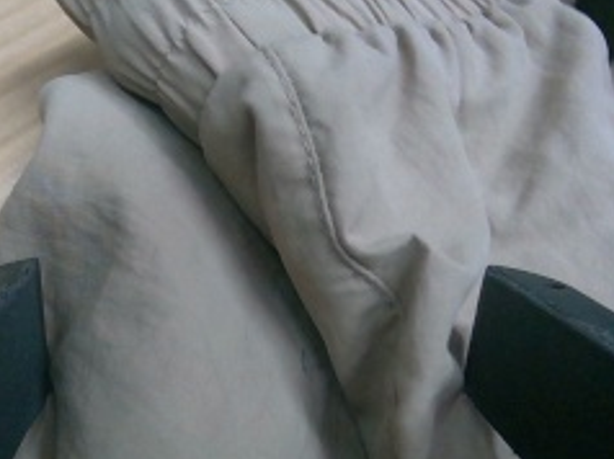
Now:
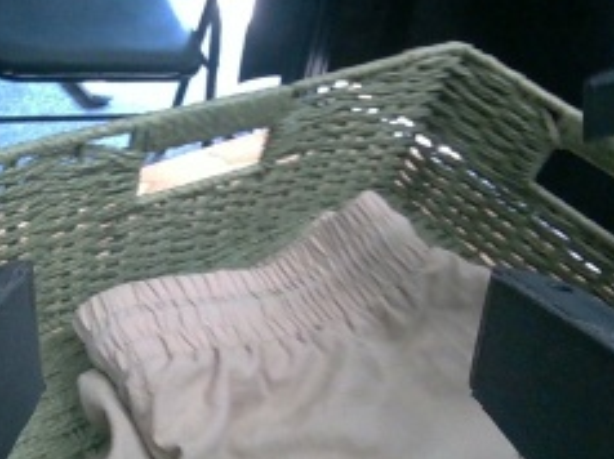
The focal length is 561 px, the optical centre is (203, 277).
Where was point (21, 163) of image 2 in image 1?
out of view
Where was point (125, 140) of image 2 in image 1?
out of view
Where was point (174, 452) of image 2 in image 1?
moved
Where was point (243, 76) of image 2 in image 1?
out of view
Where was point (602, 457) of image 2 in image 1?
on the gripper
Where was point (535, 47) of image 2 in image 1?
out of view
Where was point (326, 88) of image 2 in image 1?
out of view
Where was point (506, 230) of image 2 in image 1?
out of view
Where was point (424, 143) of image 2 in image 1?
out of view
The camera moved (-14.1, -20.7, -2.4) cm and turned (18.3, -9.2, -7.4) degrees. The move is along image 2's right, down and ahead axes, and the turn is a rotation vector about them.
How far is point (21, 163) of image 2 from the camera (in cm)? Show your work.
Match in image 1: out of view, so can't triangulate
Depth by eye ≈ 21.6 cm
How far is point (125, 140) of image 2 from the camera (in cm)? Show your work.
Match in image 1: out of view, so can't triangulate
Depth by eye ≈ 24.2 cm
